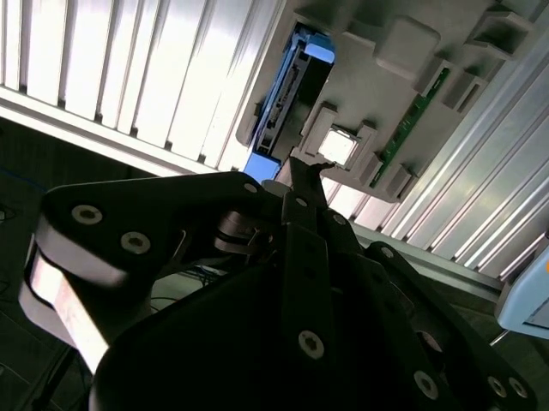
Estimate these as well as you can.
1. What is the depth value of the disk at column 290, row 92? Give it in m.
~0.201 m.
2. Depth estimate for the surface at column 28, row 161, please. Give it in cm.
~132.2 cm.
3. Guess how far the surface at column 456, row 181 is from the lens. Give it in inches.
~15.7 in.
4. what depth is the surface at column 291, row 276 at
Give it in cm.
~8.0 cm.
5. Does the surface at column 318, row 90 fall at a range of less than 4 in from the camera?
No.
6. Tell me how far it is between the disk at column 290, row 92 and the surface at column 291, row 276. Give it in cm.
~14.6 cm.
